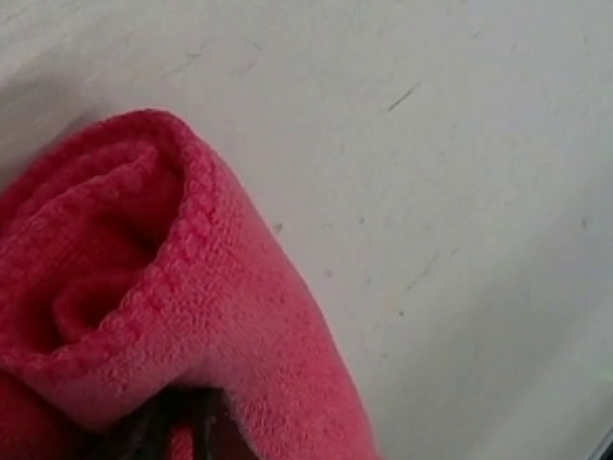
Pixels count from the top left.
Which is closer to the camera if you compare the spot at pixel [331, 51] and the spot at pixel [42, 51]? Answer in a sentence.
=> The spot at pixel [42, 51] is nearer the lens.
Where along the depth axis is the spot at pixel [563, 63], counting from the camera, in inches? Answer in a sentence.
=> I'd say 10.6 in.
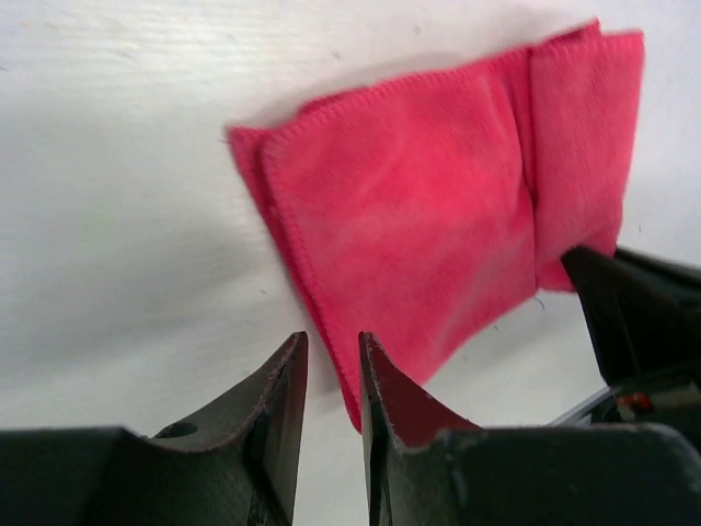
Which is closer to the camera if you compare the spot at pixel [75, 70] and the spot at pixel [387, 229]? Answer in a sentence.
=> The spot at pixel [75, 70] is nearer the lens.
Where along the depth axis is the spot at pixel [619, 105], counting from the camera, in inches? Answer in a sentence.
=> I'd say 8.4 in.
